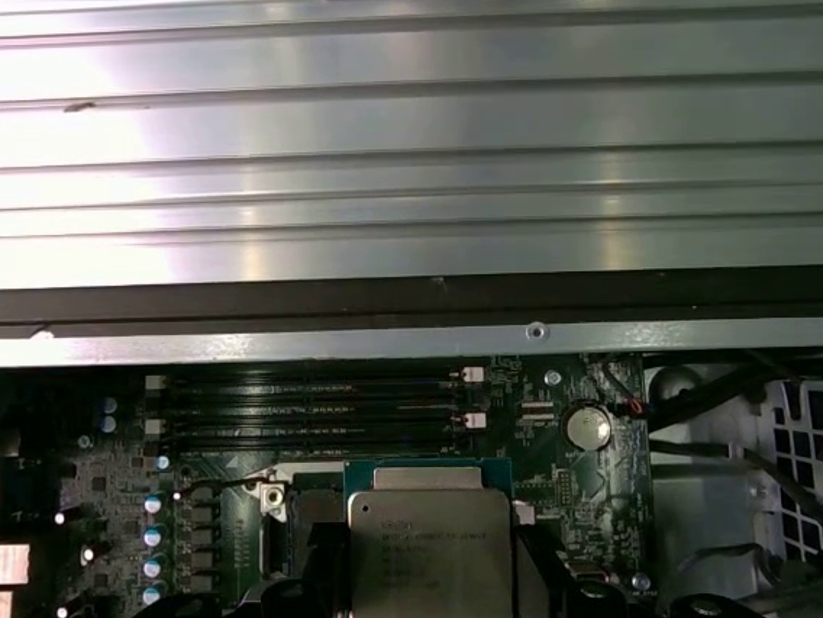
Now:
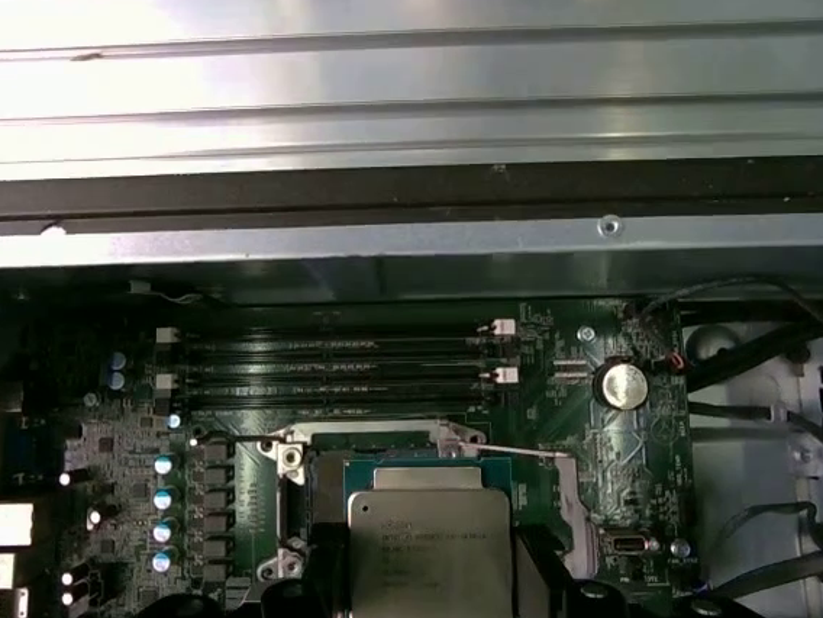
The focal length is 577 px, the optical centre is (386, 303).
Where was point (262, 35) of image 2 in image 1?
[247, 87]
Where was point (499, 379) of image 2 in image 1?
[468, 424]
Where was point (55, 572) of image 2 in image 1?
[51, 606]
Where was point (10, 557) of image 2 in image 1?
[8, 595]
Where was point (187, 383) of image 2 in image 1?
[175, 427]
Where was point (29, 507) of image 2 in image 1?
[26, 547]
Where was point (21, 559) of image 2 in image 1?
[18, 596]
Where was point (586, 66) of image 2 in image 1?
[556, 116]
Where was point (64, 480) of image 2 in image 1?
[59, 520]
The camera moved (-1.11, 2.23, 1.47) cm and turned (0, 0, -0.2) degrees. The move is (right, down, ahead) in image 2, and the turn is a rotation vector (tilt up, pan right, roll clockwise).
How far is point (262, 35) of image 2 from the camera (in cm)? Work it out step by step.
In image 1: (247, 87)
Lens distortion: small
Corrected for the turn = (247, 87) rotated by (0, 0, 0.2) degrees = (248, 87)
Shift in y = 87 - 35 = 52 px
Pixels from centre = 87 - 303 = -216 px
Depth = (focal length × move down - pixels from centre × move ahead) / shift = (577 × 2.23 - (-216) × 1.47) / 52 = (1286.71 - (-317.52)) / 52 = 1604.23 / 52 = 30.9 cm
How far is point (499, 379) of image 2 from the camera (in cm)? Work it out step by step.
In image 1: (468, 424)
Lens distortion: small
Corrected for the turn = (468, 424) rotated by (0, 0, 0.2) degrees = (468, 424)
Shift in y = 424 - 379 = 45 px
Pixels from centre = 424 - 303 = 121 px
Depth = (focal length × move down - pixels from centre × move ahead) / shift = (577 × 2.23 - 121 × 1.47) / 45 = (1286.71 - 177.87) / 45 = 1108.84 / 45 = 24.6 cm
